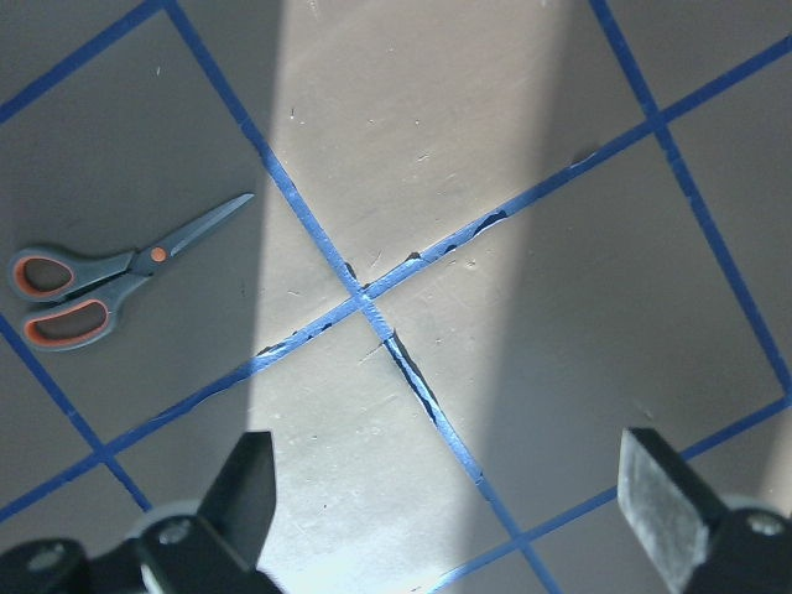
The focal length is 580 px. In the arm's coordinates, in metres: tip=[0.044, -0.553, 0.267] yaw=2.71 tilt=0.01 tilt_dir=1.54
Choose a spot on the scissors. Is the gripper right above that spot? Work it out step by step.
Scissors: pixel (87, 290)
Where the gripper would land: (428, 270)
Offset right in the picture ≈ -0.245 m
Offset up in the picture ≈ -0.010 m
Picture right, in the arm's axes = (cos(yaw), sin(yaw)) = (cos(2.71), sin(2.71)) = (-0.908, 0.418)
Picture up, in the arm's axes = (-sin(yaw), cos(yaw)) = (-0.418, -0.908)
Move = offset right · picture right + offset up · picture up = -0.245 · (-0.908, 0.418) + (-0.010) · (-0.418, -0.908) = (0.227, -0.093) m
Goal = tip + move = (0.044, -0.553) + (0.227, -0.093) = (0.271, -0.646) m
Distance to move = √(0.227² + (-0.093)²) = 0.245 m
Lined up (within 0.02 m)? 0.245 ≥ 0.02, so no
